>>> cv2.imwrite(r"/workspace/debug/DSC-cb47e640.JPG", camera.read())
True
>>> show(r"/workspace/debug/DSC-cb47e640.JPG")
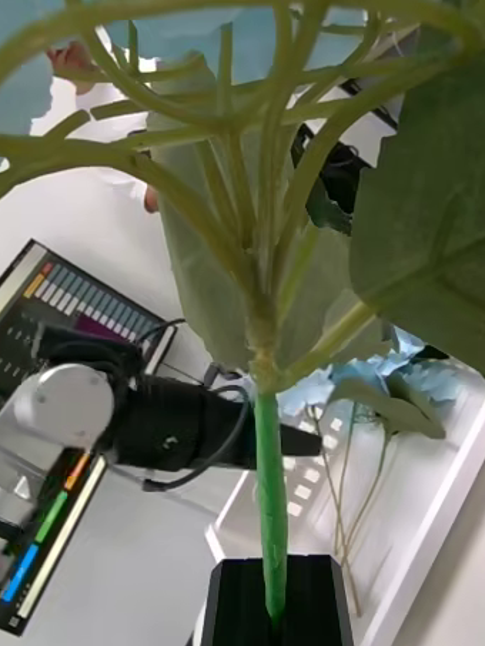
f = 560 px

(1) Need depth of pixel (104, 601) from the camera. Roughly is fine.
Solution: It's roughly 2.3 m from the lens.
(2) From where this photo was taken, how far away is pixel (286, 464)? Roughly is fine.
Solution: 0.8 m from the camera.
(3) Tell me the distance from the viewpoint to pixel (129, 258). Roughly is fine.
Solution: The camera is 2.1 m from pixel (129, 258).
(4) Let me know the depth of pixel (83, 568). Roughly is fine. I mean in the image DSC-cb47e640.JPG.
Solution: 2.2 m from the camera.
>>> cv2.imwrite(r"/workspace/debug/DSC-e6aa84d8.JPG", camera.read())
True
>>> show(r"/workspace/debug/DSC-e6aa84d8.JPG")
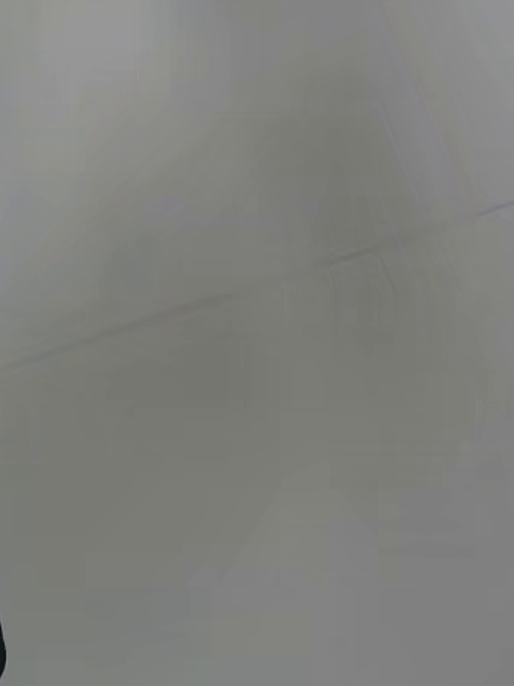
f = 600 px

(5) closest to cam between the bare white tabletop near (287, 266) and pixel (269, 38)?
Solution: The bare white tabletop near (287, 266) is closest.
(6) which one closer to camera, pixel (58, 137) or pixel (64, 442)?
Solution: Pixel (64, 442).
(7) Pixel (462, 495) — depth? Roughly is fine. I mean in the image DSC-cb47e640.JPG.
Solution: The depth is 0.5 m.
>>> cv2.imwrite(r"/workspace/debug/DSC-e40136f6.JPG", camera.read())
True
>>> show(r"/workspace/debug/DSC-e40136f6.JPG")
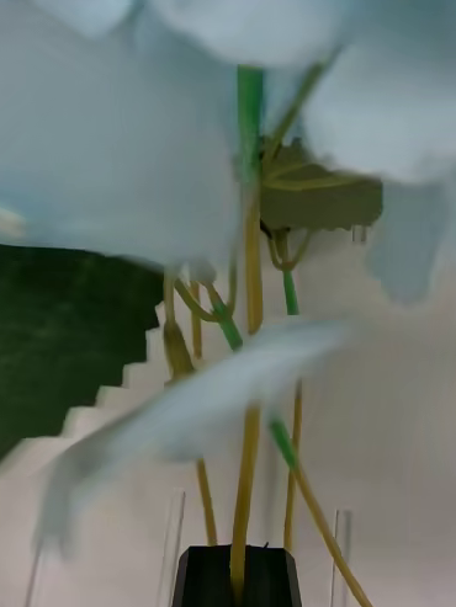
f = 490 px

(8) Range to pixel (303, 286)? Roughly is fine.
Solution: The depth is 0.2 m.
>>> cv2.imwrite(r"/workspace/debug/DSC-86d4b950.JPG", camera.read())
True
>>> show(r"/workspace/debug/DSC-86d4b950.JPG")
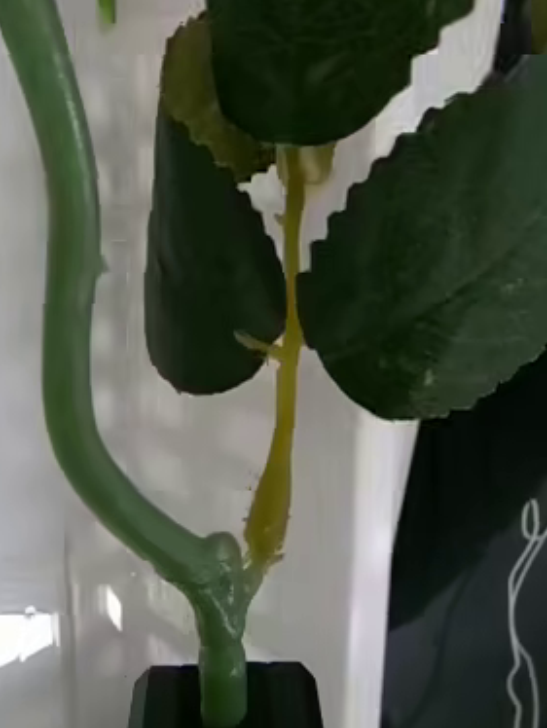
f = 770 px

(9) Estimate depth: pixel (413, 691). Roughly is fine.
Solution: Pixel (413, 691) sits about 1.9 m away.
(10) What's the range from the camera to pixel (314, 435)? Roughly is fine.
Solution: 0.2 m from the camera.
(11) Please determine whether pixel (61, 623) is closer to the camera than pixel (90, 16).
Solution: no
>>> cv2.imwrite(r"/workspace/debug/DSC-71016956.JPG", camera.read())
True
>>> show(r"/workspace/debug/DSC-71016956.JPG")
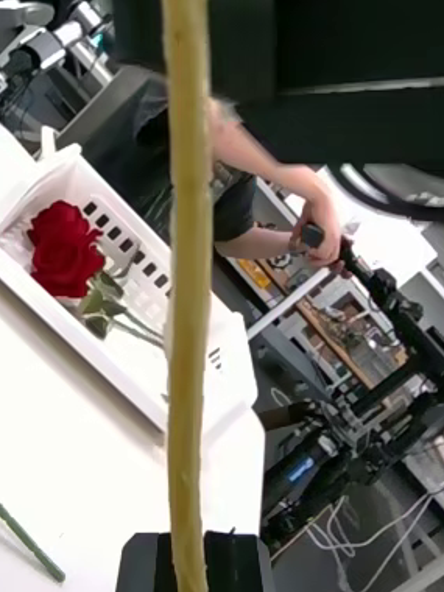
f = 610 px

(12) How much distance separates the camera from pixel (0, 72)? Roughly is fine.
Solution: It's 1.8 m away.
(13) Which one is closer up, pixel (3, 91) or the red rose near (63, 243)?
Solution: The red rose near (63, 243) is closer to the camera.
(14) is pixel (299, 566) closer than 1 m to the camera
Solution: no
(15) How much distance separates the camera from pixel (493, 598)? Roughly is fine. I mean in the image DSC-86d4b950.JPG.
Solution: The depth is 2.1 m.
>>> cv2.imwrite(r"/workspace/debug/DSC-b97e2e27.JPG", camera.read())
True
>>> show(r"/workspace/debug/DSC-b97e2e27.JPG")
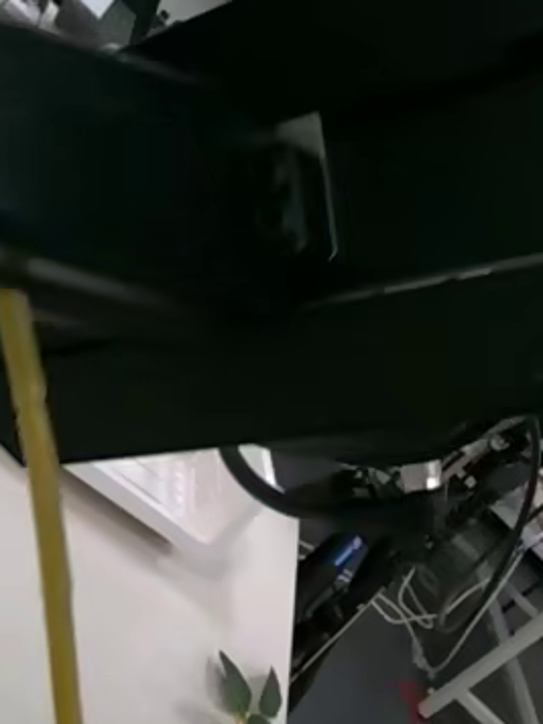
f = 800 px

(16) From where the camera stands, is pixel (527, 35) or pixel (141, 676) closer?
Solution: Pixel (527, 35) is the nearer one.
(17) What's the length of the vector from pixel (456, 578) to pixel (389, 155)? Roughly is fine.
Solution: Straight line: 4.3 m.
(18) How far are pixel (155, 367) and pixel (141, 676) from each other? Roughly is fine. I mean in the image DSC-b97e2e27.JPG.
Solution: It's about 0.5 m.
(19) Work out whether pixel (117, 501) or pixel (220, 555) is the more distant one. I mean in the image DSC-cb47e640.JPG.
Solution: I think pixel (117, 501).
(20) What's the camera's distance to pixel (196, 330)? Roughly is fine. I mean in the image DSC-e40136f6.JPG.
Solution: Estimated at 0.2 m.
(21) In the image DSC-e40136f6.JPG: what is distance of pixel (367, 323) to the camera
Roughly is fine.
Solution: Estimated at 0.2 m.
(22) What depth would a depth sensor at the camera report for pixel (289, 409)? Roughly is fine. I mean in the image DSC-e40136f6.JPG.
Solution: Roughly 0.2 m from the viewpoint.
